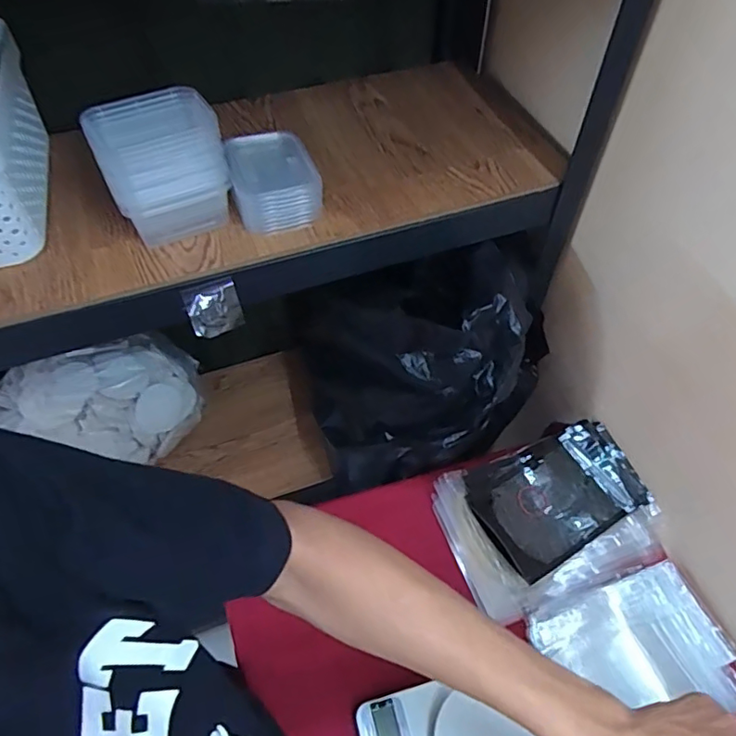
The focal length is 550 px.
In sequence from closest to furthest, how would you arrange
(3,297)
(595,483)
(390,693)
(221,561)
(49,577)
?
(49,577), (221,561), (3,297), (390,693), (595,483)

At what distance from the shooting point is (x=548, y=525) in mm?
658

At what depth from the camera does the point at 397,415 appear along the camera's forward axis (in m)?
0.721

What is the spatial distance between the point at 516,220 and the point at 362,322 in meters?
0.220

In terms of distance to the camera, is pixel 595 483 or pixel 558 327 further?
pixel 558 327

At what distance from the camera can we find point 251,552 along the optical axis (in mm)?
350

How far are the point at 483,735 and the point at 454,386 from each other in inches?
13.71

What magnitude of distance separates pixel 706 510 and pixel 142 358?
774mm

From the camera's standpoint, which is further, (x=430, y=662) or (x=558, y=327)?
(x=558, y=327)

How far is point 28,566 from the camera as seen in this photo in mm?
249

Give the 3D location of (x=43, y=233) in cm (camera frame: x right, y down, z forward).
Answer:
(-33.2, -13.8, 56.6)

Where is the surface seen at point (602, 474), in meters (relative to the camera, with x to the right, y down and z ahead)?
(0.290, 0.132, 0.685)

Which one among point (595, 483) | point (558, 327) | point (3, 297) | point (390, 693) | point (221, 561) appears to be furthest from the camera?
point (558, 327)

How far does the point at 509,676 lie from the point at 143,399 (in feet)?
2.168

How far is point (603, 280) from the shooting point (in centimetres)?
67.8

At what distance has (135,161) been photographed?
490 millimetres

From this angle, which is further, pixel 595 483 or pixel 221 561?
pixel 595 483

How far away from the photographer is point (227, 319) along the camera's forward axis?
0.542m

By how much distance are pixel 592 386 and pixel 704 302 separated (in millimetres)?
167

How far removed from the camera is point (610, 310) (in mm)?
687

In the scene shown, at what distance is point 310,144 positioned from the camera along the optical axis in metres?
0.664

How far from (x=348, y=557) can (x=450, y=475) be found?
1.118 feet

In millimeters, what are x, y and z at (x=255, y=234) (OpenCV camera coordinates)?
(-114, -136, 561)
